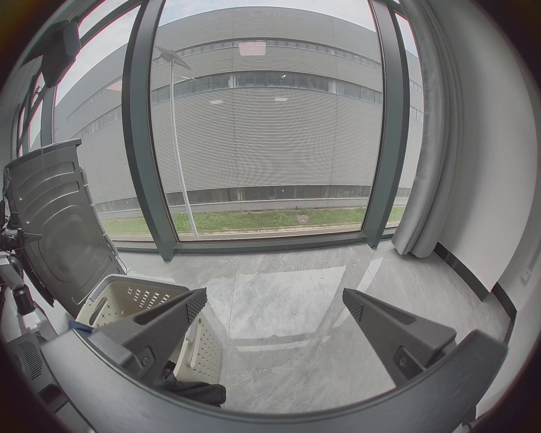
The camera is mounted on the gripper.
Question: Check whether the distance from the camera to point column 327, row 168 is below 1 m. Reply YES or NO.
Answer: YES

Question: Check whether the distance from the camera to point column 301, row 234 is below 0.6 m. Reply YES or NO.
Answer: NO

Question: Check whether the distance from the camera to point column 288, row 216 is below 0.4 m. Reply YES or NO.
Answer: NO

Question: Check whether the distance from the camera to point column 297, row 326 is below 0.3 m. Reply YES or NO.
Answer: NO

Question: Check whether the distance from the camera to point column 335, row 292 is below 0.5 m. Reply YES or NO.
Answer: NO

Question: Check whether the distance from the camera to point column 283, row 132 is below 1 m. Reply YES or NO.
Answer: YES

